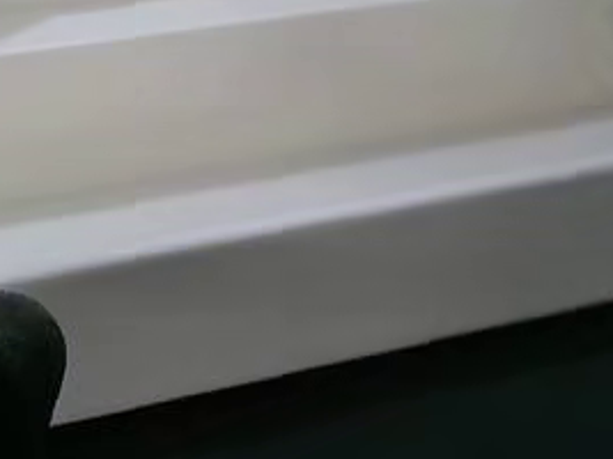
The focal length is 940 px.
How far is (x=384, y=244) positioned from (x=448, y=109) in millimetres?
41

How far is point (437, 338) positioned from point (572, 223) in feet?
0.089

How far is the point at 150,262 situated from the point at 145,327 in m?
0.011

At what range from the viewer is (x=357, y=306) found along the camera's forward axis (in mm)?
135

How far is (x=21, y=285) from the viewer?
0.376 ft

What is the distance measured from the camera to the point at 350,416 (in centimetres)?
14.7

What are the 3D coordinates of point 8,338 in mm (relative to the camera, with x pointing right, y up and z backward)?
(-27, -10, -85)

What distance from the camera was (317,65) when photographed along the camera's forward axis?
14.9 centimetres

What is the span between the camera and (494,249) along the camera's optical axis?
137mm

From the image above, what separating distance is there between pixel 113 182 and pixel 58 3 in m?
0.074

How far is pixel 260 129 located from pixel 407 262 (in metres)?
0.037

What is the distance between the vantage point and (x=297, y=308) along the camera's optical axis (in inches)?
5.18

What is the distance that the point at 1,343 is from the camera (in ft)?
0.277

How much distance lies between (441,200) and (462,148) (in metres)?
0.038

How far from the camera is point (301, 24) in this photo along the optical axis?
5.68 inches

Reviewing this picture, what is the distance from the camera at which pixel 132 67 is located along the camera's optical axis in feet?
0.459

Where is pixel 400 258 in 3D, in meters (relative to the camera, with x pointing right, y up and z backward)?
(0.013, -0.004, -0.132)

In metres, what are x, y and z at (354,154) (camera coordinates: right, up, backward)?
(0.008, 0.013, -0.161)
